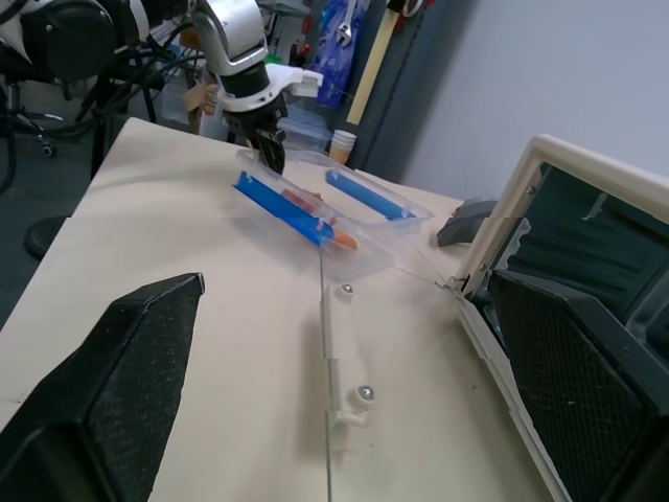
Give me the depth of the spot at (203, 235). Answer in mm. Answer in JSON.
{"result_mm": 421}
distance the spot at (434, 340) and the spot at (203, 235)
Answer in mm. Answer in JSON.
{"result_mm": 248}
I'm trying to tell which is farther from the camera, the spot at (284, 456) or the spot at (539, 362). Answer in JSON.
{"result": "spot at (284, 456)"}
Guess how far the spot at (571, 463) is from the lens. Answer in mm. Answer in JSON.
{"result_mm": 70}
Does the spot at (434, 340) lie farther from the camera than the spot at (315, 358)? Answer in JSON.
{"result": true}
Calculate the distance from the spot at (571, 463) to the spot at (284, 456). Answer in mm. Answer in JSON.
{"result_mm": 183}
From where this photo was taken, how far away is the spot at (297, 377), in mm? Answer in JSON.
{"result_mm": 280}
